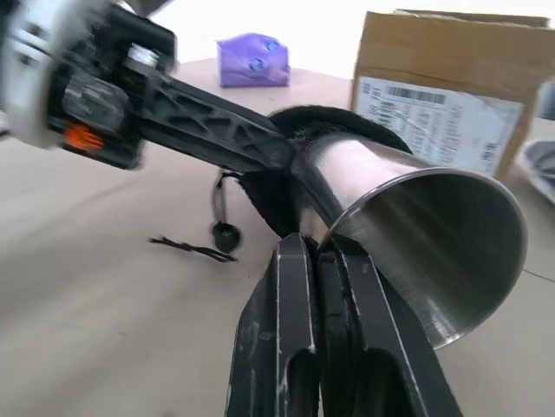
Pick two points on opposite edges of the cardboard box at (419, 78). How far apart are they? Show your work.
Real size ≈ 13.2 cm
Edges: (356, 66), (536, 102)
Size in pixels = √((536 - 356)² + (102 - 66)²) = 184 px
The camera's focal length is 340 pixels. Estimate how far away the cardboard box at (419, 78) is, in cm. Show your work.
Distance = focal length · real size / size in pixels = 340 · 13.2 / 184 = 24.4 cm
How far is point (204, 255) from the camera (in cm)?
21.8
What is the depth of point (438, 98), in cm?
26.3
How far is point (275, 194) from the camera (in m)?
0.14
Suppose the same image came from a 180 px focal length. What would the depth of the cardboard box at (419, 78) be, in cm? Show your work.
Distance = focal length · real size / size in pixels = 180 · 13.2 / 184 = 12.9 cm
